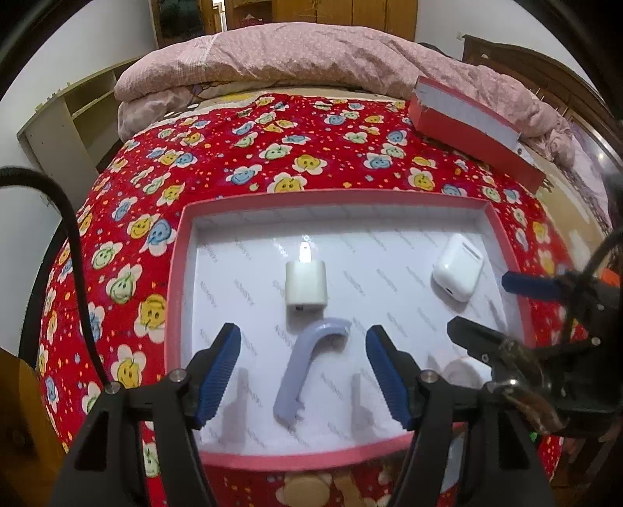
Q: From the camera, how far is the spot at pixel (203, 110)? Tell me briefly.
A: 38.2 cm or so.
Q: From the camera, how far is the spot at pixel (395, 361)? Tell me briefly.
A: 8.4 cm or so.
Q: From the camera, how far is the spot at pixel (348, 100)? Tell me briefly.
A: 39.5 cm or so.
Q: From the camera, how far is the spot at pixel (263, 428)? Tell me briefly.
A: 12.8 cm or so.
Q: From the camera, how far is the spot at pixel (177, 156)? Tell me briefly.
A: 27.9 cm or so.
Q: From the camera, how far is the spot at pixel (224, 272)? Tell me briefly.
A: 17.0 cm or so.
